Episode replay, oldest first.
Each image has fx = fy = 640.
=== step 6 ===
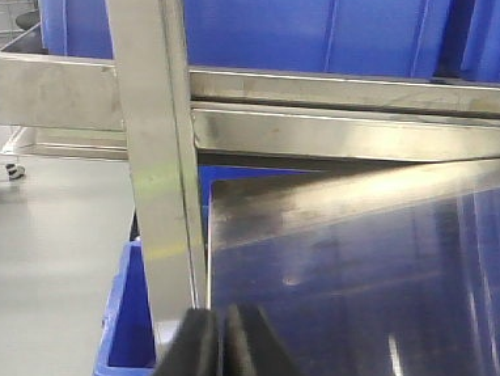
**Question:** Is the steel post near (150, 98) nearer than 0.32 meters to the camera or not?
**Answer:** No.

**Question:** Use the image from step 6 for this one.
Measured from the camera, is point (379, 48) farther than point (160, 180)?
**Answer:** Yes.

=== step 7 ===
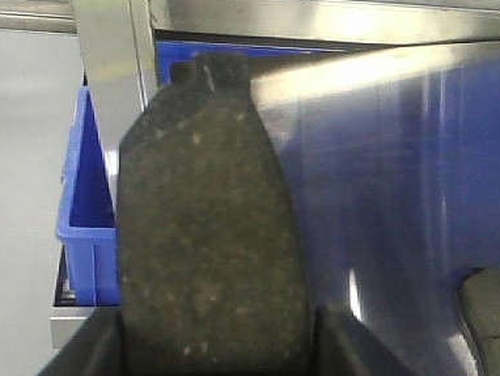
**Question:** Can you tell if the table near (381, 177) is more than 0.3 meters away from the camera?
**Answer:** Yes.

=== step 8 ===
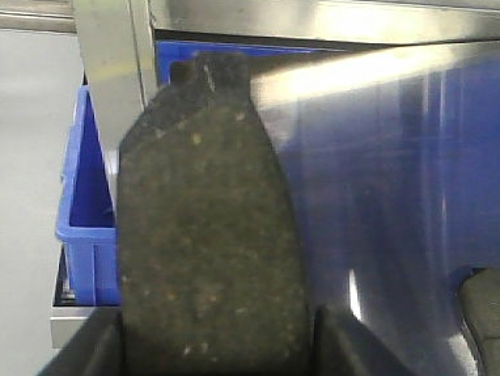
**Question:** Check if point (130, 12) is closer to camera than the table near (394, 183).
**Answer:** No.

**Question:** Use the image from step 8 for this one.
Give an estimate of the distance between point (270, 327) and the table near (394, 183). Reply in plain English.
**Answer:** Best guess: 0.356 meters.

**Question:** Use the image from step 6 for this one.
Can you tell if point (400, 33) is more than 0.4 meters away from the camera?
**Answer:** Yes.

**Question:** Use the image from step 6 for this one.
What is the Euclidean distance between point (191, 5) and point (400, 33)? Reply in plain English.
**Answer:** About 0.231 meters, straight-line.

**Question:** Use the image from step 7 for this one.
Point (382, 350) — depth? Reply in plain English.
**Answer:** The depth is 0.102 meters.

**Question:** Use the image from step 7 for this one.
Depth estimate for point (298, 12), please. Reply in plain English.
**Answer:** 0.561 meters from the camera.

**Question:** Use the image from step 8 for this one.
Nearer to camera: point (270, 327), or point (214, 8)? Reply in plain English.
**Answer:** I'd say point (270, 327).

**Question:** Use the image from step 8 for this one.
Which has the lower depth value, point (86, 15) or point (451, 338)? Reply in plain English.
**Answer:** Point (451, 338).

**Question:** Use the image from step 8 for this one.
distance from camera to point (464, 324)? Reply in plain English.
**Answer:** The camera is 0.361 meters from point (464, 324).

